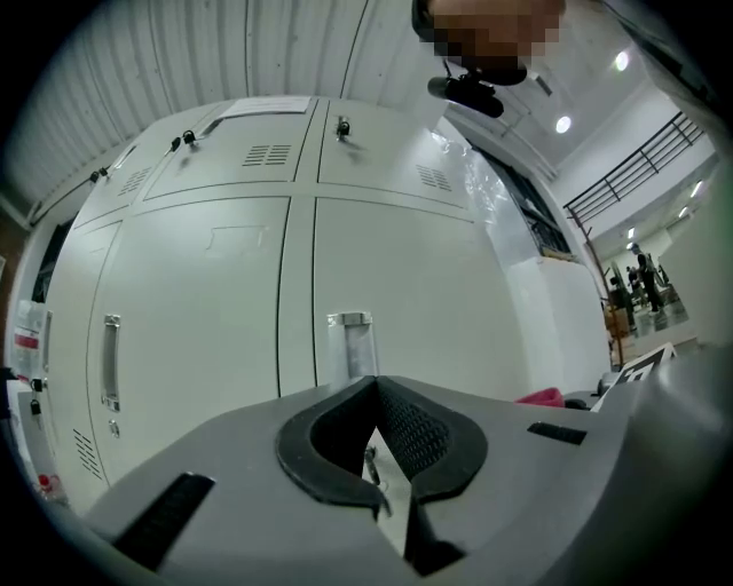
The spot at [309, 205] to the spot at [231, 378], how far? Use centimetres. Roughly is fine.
19 centimetres
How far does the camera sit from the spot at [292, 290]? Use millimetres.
151 millimetres
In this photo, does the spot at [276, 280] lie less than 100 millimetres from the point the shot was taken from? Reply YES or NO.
NO
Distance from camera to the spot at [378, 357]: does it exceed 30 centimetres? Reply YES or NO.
NO
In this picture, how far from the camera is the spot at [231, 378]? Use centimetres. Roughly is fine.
11 centimetres
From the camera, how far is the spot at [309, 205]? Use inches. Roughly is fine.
7 inches
